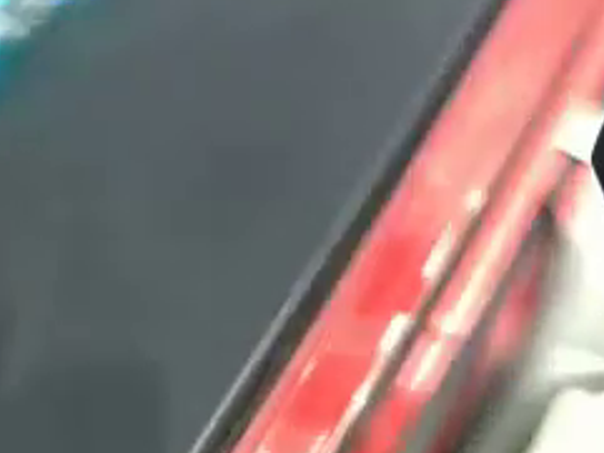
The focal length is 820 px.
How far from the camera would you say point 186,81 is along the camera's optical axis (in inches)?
12.28

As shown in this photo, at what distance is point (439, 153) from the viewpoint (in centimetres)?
30.2

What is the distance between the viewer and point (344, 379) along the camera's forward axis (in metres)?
0.29

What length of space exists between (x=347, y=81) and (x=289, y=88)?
22mm

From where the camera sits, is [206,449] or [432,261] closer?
[206,449]

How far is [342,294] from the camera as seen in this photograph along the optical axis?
279mm

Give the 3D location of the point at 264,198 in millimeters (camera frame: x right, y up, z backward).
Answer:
(-14, 10, -291)

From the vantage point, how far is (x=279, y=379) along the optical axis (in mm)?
269

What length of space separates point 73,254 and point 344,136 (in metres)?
0.11

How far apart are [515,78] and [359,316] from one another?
0.389 ft

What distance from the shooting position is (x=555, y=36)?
1.151ft

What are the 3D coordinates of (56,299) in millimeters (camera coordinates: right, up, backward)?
(-85, -25, -276)

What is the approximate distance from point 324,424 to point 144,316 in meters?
0.07

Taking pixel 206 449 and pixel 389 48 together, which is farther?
pixel 389 48

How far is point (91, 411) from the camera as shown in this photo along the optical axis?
0.26m

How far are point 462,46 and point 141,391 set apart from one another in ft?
0.57

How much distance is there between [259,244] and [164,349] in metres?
0.05

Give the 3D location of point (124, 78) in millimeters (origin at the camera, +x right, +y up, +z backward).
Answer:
(-70, 58, -313)

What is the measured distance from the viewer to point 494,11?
32.3 centimetres

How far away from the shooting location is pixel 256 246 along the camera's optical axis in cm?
28.3
